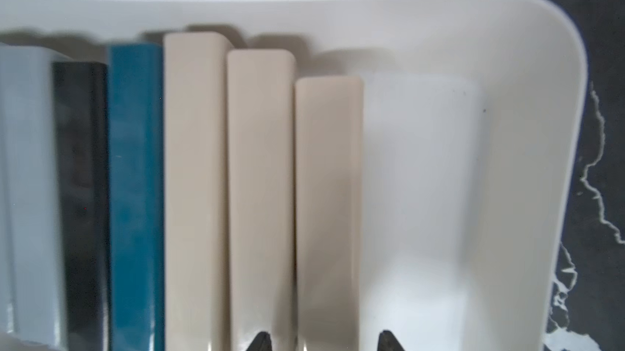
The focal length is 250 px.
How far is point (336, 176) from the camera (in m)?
0.095
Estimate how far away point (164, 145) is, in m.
0.104
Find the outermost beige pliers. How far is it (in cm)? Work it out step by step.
Position in the image: (329, 208)
Edges: (296, 248), (358, 248)
Size in pixels = 358 - 296 = 62 px
Physical size ≈ 2.4 cm
Distance from the camera = focal length · physical size / size in pixels = 250 · 2.4 / 62 = 9.7 cm
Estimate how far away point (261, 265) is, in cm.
9.9
